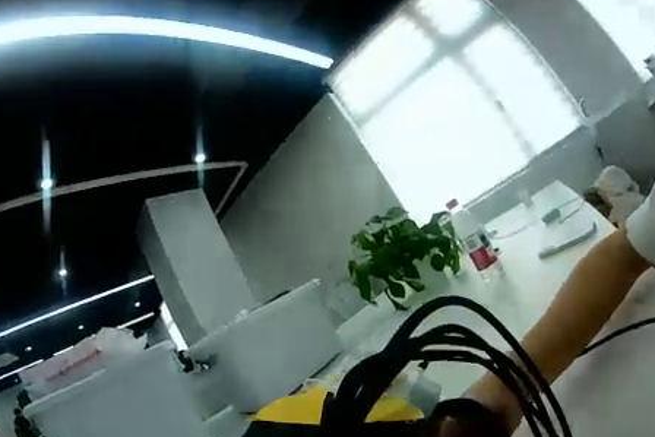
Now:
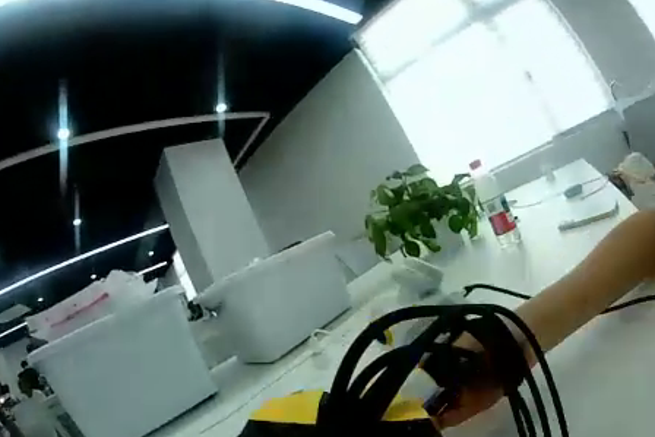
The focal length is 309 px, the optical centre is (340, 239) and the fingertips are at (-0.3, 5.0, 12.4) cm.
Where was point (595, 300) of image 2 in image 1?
[580, 327]
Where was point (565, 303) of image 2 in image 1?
[551, 332]
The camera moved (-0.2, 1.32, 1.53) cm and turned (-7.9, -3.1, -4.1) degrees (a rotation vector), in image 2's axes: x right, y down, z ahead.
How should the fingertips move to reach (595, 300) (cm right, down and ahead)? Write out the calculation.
Match in image 1: (580, 327)
Lens distortion: too large to triangulate
Depth by eye ≈ 18.8 cm
Right of the camera ≈ 21.3 cm
Down from the camera ≈ 5.1 cm
From the fingertips = (right, down, depth) - fingertips = (21.3, 5.1, 18.8) - (-0.3, 5.0, 12.4) = (21.6, 0.1, 6.4) cm
Between the fingers? no
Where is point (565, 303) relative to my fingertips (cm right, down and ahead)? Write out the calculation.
Match in image 1: (551, 332)
Lens distortion: too large to triangulate
Depth by eye ≈ 20.0 cm
Right of the camera ≈ 18.4 cm
Down from the camera ≈ 5.3 cm
From the fingertips = (right, down, depth) - fingertips = (18.4, 5.3, 20.0) - (-0.3, 5.0, 12.4) = (18.7, 0.3, 7.6) cm
Between the fingers? no
